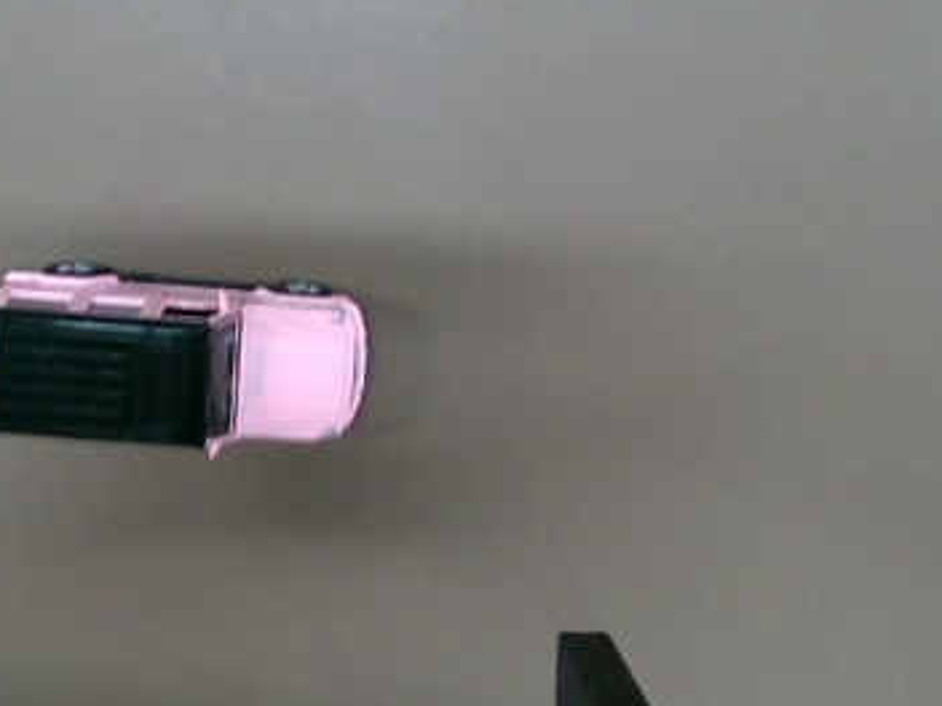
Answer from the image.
The lateral shift required before the jaws line up with the jeep @ x=169, y=365 is four centimetres to the left.
